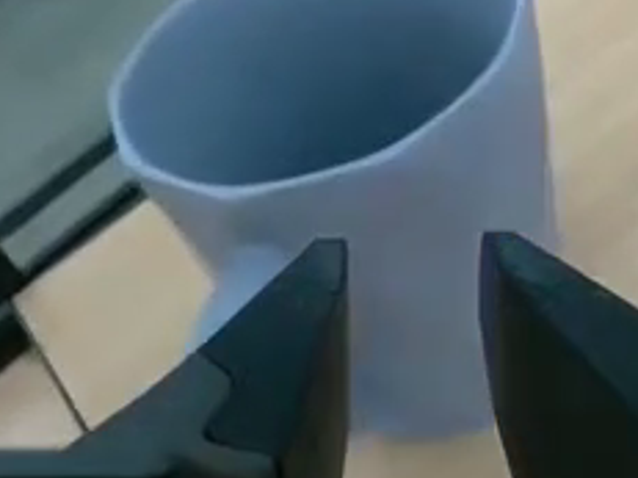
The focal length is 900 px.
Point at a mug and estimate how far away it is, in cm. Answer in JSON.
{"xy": [327, 95], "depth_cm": 22.4}
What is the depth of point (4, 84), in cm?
225.6
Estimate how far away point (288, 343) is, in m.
0.075
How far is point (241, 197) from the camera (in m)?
0.156
